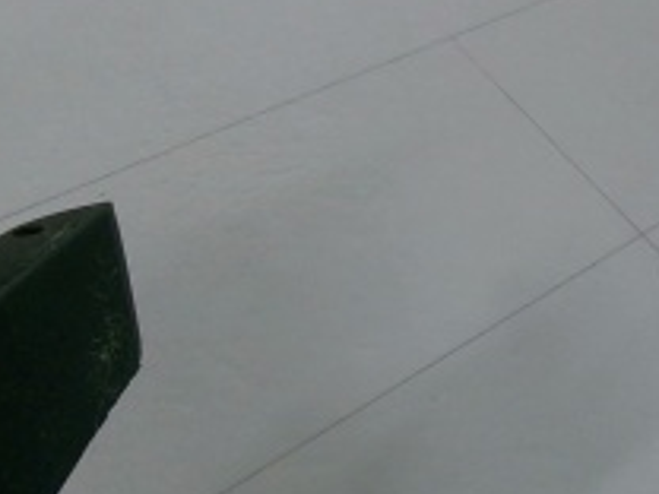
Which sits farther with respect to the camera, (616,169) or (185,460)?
(616,169)

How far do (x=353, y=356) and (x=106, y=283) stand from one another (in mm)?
88

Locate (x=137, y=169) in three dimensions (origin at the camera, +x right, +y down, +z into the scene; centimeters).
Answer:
(-5.2, -2.1, 20.0)

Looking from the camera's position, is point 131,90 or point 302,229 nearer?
point 302,229

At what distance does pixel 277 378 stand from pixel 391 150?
0.253 feet

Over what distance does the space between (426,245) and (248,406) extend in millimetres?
63

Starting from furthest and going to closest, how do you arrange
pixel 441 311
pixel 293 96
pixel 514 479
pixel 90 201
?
pixel 293 96, pixel 90 201, pixel 441 311, pixel 514 479

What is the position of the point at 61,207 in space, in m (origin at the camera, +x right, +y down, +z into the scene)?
(-0.069, -0.010, 0.193)

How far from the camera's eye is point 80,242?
8.2cm

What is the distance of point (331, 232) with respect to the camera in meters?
0.19

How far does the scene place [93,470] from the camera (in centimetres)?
15.4

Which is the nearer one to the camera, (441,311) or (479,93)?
(441,311)

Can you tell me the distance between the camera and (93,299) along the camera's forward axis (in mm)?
85

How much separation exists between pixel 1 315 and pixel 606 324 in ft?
0.47

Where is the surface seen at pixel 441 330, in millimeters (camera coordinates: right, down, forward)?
(29, 21, 170)

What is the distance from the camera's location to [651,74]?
8.63 inches

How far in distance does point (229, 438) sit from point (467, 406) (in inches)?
2.16

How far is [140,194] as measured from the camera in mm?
195

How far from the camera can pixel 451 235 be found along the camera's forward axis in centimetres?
18.6

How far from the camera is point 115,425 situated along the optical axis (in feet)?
0.52

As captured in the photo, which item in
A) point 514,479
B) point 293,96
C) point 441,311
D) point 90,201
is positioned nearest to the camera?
point 514,479

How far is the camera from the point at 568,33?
9.10 inches

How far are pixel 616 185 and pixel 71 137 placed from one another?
15.6cm
